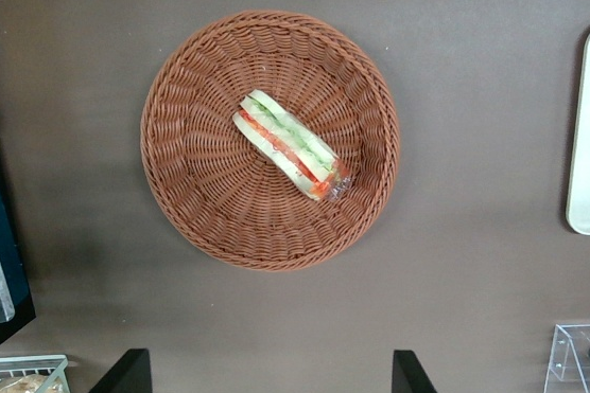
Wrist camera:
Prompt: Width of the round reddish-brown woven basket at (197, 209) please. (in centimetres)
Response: 29.1

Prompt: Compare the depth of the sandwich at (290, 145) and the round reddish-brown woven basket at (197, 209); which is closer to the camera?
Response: sandwich

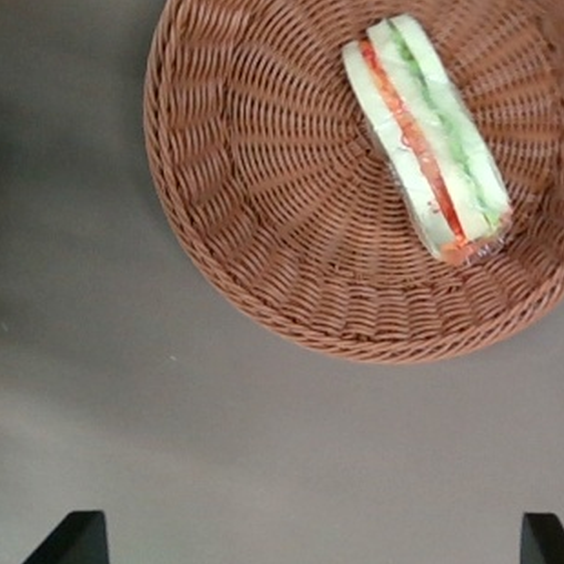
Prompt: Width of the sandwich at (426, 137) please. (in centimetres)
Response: 4.8

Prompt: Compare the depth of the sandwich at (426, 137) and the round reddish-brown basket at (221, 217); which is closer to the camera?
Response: sandwich

